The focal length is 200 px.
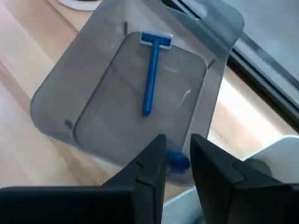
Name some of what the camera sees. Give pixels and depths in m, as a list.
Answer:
- tilted grey tray (133,93): 0.247 m

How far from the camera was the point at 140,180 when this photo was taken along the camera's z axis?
0.060 m

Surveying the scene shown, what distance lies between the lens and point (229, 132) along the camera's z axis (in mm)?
245

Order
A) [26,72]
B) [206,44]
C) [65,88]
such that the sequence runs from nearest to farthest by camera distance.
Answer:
[65,88] → [26,72] → [206,44]

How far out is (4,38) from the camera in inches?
10.04

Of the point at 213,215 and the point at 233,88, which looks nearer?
the point at 213,215

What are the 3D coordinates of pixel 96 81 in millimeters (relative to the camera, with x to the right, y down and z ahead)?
(-62, -37, 247)

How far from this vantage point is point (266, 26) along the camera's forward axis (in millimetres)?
1542

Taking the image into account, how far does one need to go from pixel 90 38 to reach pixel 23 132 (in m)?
0.119

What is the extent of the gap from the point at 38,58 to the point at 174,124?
0.595 feet

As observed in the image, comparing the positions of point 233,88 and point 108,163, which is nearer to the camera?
point 108,163

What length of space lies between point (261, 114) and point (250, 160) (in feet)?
0.316

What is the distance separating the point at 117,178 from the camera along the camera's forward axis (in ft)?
0.207

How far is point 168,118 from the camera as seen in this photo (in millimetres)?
241

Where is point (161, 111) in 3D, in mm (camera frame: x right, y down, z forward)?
(15, 0, 243)

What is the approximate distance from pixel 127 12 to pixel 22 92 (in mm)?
155

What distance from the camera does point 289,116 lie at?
25.7cm

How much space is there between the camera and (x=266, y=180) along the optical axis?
5.8 centimetres
